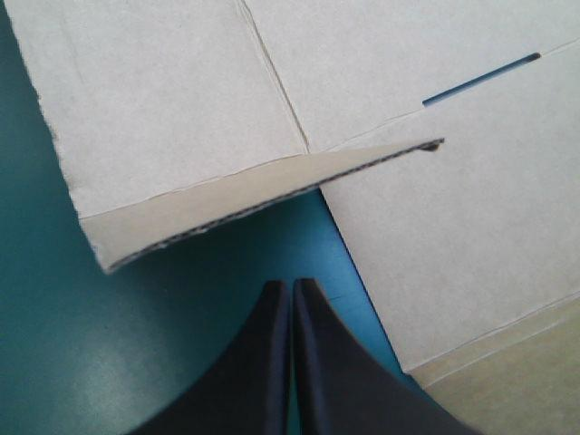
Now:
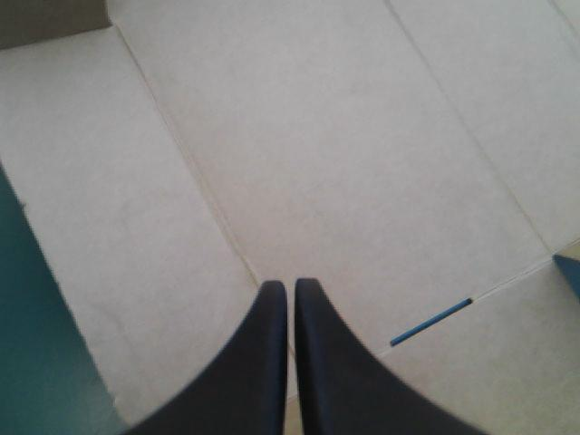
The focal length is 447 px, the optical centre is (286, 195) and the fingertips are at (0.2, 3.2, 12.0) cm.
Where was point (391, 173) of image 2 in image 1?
out of view
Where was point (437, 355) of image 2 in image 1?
[487, 120]
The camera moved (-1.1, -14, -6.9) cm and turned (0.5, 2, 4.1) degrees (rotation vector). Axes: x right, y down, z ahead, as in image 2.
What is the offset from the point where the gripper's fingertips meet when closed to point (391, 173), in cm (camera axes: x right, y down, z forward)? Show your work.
Match in image 1: out of view, so can't triangulate
Depth by eye ≈ 30.3 cm
Right of the camera = (x - centre x) · depth / focal length = (391 - 286) · 30.3 / 447 = 7.1 cm
Down from the camera = (y - centre y) · depth / focal length = (173 - 195) · 30.3 / 447 = -1.5 cm
Offset = (right, down, depth) - fingertips = (7.1, -1.5, 30.3) - (0.2, 3.2, 12.0) = (6.9, -4.7, 18.3) cm
Between the fingers? no
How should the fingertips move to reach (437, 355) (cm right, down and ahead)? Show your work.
Match in image 1: (487, 120)
Lens distortion: small
Without the rotation = (487, 120) rotated by (-0.5, -2, -4.1) degrees = (463, 112)
Shift in y = 112 - 355 = -243 px
Pixels from centre = 112 - 195 = -83 px
Depth = (focal length · move down - pixels from centre · move ahead) / shift = (447 · (-14) - (-83) · (-6.9)) / (-243) = (-6258 - 572.7) / (-243) = -6830.7 / (-243) = 28.1 cm
Right of the camera = (x - centre x) · depth / focal length = (437 - 286) · 28.1 / 447 = 9.5 cm
Down from the camera = (y - centre y) · depth / focal length = (355 - 195) · 28.1 / 447 = 10.1 cm
Offset = (right, down, depth) - fingertips = (9.5, 10.1, 28.1) - (0.2, 3.2, 12.0) = (9.3, 6.9, 16.1) cm
Between the fingers? no
